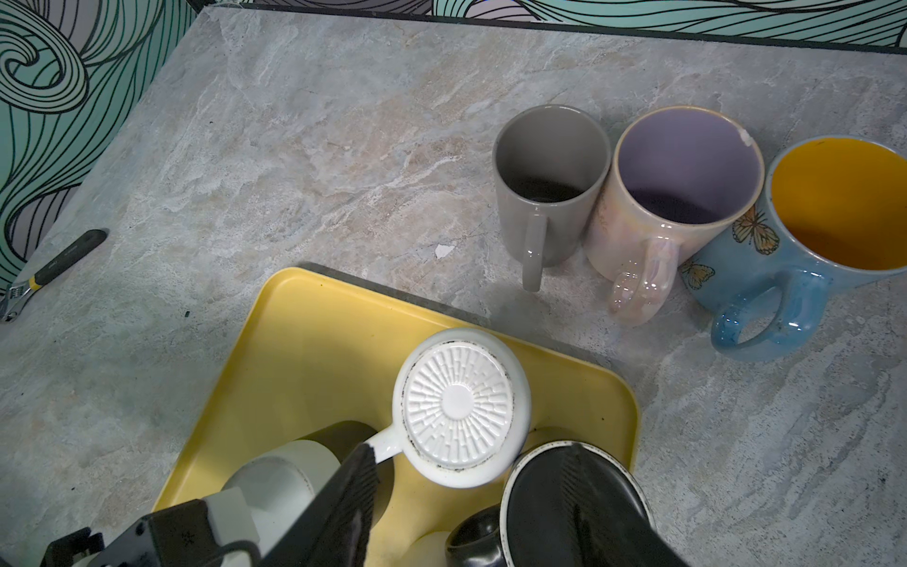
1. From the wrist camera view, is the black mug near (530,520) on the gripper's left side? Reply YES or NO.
NO.
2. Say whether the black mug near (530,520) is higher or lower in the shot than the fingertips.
Lower.
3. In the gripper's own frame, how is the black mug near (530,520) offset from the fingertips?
3.5 cm right, 9.7 cm down, 3.6 cm forward.
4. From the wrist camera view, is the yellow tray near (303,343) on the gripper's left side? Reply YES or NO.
YES.
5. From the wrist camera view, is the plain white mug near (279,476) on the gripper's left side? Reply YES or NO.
YES.
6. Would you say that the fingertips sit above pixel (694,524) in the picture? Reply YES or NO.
YES.
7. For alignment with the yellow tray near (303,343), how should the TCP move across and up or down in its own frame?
16.3 cm left, 11.5 cm down.
